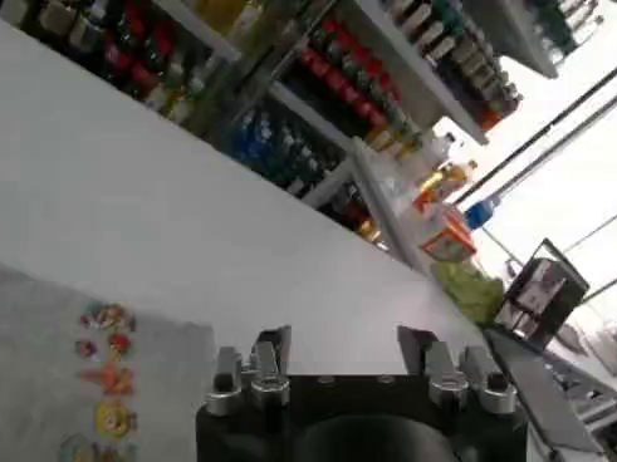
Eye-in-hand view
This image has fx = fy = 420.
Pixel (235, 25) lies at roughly 1.149 metres from the camera.
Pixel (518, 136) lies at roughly 2.564 metres from the camera.
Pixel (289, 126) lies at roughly 1.522 metres from the camera.
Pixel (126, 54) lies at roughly 1.119 metres from the camera.
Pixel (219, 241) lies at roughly 0.419 metres from the camera.
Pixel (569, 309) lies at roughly 1.013 metres from the camera.
